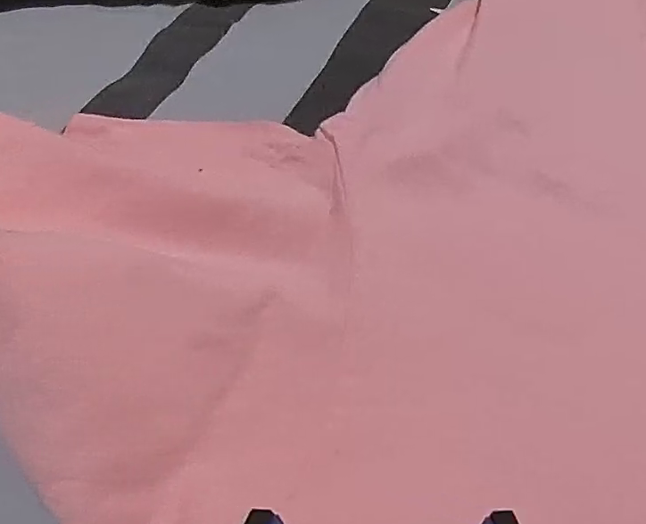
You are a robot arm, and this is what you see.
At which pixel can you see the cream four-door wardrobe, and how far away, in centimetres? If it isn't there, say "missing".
missing
Is there a pink shirt in this image?
yes
